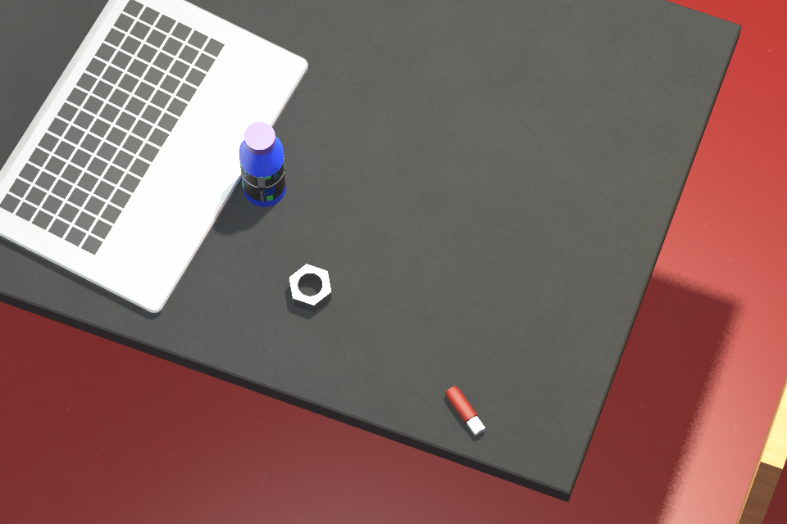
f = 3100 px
(1) Give me the depth of the laptop at pixel (127, 133). (in metres)
Solution: approximately 3.13 metres
(2) What is the depth value of the plug at pixel (464, 410) (metres)?
Solution: approximately 3.02 metres
(3) Is the nut at pixel (306, 276) at less than 1.9 metres from the camera?
Solution: no
